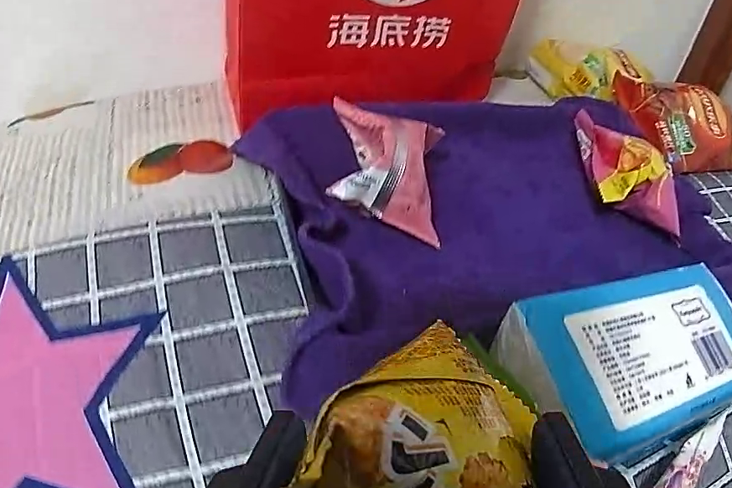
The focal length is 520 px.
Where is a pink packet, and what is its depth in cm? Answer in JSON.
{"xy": [386, 188], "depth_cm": 31.0}
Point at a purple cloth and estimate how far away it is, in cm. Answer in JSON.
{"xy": [521, 225], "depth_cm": 37.5}
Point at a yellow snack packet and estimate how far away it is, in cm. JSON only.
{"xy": [415, 479], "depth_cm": 8.7}
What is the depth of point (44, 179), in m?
0.313
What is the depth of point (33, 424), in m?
0.208
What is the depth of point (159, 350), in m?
0.255
